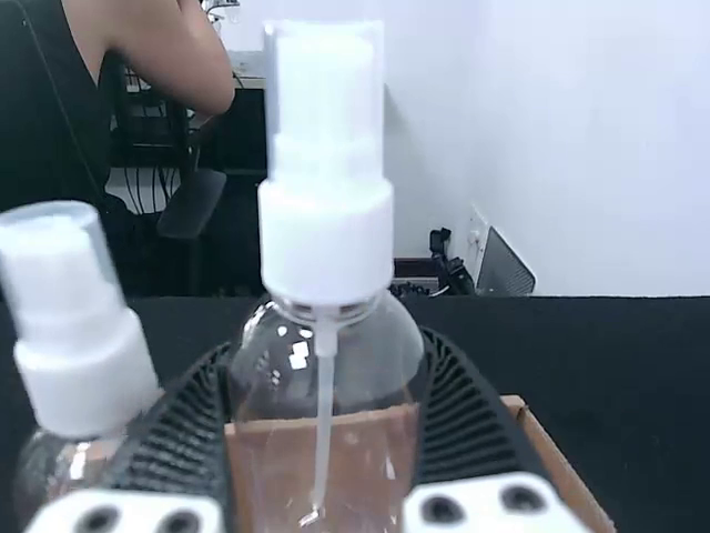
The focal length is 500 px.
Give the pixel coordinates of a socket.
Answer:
[479,225]

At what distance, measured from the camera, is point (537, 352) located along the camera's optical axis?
284 millimetres

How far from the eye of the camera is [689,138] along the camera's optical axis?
2.270 feet

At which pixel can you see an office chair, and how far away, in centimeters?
[190,204], 77.0 centimeters

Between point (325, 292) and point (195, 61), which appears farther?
point (195, 61)

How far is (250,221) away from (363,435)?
38.36 inches

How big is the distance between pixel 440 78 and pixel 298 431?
1.560 meters

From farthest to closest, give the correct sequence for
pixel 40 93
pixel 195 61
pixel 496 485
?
pixel 195 61 → pixel 40 93 → pixel 496 485

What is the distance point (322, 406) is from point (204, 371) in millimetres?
27

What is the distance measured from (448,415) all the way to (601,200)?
0.921 metres

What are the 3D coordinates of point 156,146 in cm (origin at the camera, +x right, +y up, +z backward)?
(-37.4, 22.5, -98.9)

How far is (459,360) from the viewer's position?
11.1cm

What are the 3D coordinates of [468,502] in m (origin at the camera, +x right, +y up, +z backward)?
(0.018, -0.035, -0.075)

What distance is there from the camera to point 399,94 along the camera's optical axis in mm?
1575

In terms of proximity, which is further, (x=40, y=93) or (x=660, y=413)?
(x=40, y=93)

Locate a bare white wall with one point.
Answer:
[599,133]

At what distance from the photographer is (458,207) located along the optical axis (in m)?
1.690

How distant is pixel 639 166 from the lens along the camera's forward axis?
79.7 cm

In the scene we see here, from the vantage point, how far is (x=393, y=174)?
169.8 cm

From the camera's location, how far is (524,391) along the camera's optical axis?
0.260m
